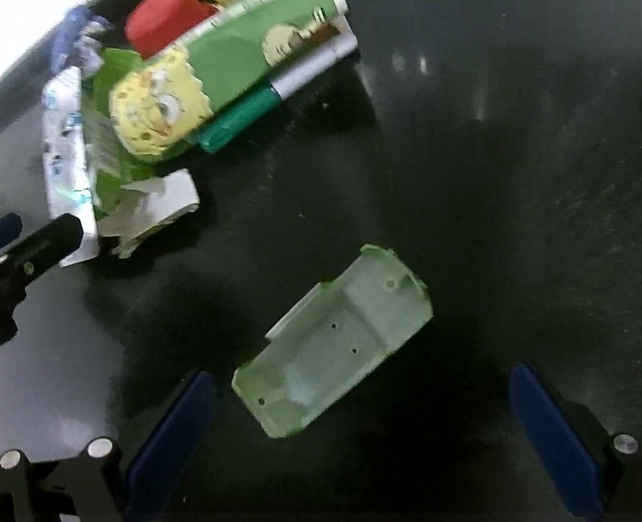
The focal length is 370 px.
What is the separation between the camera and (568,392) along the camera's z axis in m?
0.116

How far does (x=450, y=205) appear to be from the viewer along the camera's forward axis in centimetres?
14.7

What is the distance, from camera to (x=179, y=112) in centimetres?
15.9

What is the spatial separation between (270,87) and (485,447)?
19.0 centimetres

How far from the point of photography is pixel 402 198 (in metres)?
0.154

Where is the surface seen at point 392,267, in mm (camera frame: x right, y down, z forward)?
(23, 2, 119)

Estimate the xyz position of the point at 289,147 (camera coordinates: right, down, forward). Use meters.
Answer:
(-0.016, -0.055, 0.176)

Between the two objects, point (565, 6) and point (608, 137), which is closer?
point (608, 137)

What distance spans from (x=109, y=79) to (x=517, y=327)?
25.1 cm

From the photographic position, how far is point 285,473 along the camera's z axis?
0.142 meters

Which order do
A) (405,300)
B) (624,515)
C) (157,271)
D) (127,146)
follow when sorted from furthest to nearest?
(157,271), (127,146), (405,300), (624,515)

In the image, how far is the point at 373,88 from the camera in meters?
0.171

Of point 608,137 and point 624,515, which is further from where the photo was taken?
point 608,137

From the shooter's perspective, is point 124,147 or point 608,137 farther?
point 124,147

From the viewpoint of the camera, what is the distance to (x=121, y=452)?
0.231 ft

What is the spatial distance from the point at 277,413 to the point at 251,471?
4.6 centimetres

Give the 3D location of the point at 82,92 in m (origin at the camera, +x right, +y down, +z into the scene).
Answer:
(-0.138, -0.094, 0.161)

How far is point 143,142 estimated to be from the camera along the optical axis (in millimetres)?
164

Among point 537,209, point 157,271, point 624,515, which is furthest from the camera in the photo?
point 157,271

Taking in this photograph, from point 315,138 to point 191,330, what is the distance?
11.0 cm

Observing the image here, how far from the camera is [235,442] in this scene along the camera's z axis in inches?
5.95

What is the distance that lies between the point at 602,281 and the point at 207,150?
19.6 cm

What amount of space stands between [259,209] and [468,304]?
0.103m
